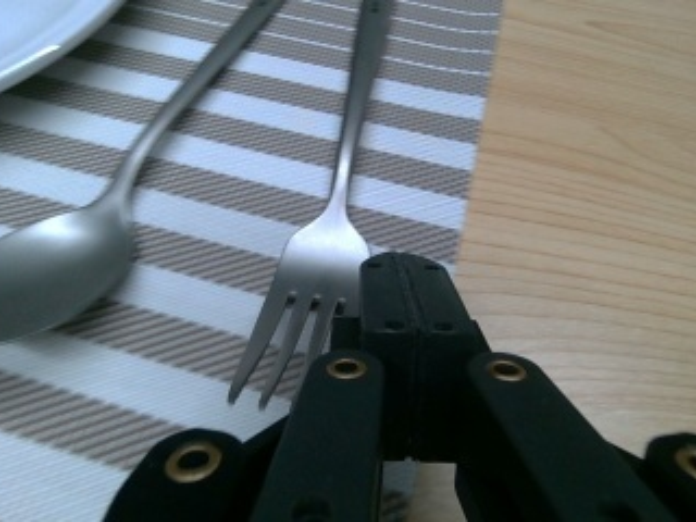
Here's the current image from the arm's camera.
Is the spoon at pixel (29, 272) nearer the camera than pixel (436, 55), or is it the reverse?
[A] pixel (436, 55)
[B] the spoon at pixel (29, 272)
[B] the spoon at pixel (29, 272)
